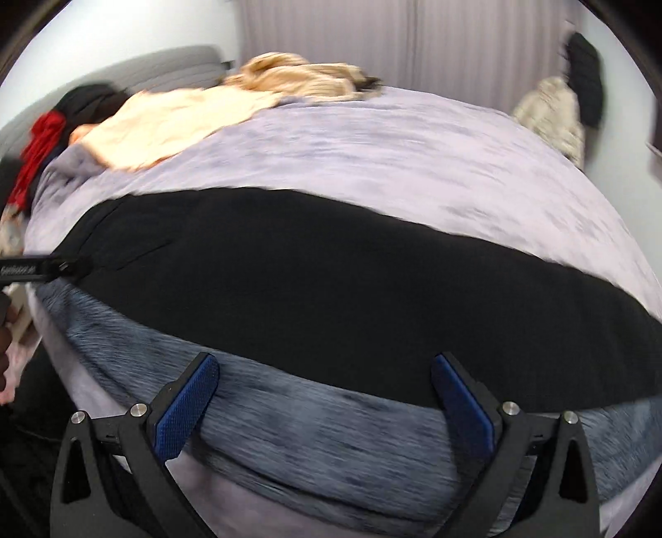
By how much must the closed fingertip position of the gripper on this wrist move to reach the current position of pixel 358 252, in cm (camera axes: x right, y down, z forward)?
(2.1, -5.5, 2.8)

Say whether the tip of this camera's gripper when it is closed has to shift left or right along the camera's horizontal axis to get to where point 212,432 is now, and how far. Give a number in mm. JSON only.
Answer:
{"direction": "left", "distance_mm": 49}

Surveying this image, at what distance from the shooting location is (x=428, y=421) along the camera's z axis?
0.091 metres

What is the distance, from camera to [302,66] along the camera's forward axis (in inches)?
27.32

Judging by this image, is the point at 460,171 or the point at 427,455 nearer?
the point at 427,455

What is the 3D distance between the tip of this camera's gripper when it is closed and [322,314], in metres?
0.020

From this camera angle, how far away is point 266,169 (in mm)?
292

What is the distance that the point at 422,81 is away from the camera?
1.276 m

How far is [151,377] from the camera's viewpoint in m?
0.105

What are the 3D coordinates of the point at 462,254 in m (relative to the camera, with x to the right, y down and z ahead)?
(0.094, -0.019, 0.154)

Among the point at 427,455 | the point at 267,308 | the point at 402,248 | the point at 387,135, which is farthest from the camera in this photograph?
the point at 387,135

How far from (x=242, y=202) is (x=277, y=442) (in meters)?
0.177

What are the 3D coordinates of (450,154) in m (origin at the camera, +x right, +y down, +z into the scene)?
(0.195, -0.197, 0.320)

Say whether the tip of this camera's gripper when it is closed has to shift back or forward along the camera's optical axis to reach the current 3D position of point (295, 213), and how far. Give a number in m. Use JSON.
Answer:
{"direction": "forward", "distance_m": 0.053}

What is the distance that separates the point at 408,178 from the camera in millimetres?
257

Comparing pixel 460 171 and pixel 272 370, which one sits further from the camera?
pixel 460 171

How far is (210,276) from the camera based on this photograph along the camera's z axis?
147mm

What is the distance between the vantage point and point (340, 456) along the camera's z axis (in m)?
0.084

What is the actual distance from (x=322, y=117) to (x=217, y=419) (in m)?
0.541

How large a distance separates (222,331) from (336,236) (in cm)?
9.3

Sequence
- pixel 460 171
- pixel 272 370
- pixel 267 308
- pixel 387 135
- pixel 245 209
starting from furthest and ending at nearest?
pixel 387 135 → pixel 460 171 → pixel 245 209 → pixel 267 308 → pixel 272 370

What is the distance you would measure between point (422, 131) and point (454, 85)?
1.545 metres

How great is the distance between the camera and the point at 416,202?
22.0 cm

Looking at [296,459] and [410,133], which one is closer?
[296,459]

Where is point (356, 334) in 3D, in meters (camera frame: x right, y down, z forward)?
(0.016, 0.026, 0.122)

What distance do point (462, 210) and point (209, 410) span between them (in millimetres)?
250
